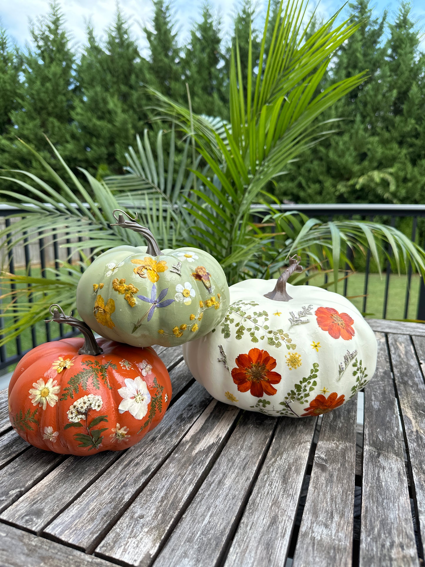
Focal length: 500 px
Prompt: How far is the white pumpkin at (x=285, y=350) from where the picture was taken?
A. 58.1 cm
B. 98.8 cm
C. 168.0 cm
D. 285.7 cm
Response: A

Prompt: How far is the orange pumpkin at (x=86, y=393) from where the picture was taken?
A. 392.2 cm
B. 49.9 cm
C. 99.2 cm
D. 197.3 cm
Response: B

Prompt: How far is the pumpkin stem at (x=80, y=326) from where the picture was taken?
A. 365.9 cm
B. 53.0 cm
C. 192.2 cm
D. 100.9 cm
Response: B

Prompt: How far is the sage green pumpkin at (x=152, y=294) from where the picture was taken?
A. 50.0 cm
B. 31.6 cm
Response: A

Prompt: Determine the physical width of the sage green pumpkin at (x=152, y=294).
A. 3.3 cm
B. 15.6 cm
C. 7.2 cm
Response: B

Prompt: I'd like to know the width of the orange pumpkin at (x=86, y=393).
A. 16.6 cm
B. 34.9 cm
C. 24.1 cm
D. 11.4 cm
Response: A

